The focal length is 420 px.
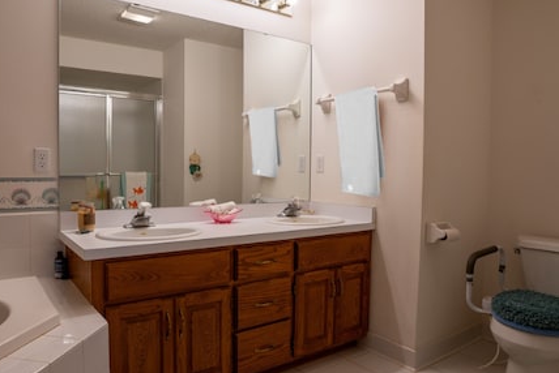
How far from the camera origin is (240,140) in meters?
2.45

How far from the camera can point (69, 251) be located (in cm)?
179

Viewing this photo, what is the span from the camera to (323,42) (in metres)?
2.66

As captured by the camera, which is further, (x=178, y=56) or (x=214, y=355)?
(x=178, y=56)

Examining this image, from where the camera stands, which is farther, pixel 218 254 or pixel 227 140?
pixel 227 140

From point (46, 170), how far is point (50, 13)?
2.30 feet

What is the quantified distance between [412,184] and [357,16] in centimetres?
103

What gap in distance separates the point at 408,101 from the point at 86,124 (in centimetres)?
160

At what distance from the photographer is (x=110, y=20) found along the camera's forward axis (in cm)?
196

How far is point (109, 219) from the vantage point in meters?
1.97

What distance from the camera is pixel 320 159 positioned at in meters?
2.70

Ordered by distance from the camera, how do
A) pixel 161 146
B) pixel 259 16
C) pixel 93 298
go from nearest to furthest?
pixel 93 298 → pixel 161 146 → pixel 259 16

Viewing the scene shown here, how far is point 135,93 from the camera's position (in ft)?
6.68

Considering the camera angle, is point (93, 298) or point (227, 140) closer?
point (93, 298)

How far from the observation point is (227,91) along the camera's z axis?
239 centimetres

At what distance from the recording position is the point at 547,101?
2.38m

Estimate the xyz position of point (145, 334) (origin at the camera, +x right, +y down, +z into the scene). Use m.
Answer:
(-0.52, 0.57, 1.59)

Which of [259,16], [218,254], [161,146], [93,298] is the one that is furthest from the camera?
[259,16]

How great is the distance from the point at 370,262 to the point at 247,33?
1511 millimetres

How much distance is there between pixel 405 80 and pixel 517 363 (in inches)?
55.1

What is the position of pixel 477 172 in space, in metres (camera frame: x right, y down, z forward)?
(1.15, -0.08, 2.53)

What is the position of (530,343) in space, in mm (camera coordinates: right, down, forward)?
(1023, 644, 1788)

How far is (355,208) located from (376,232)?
185 mm
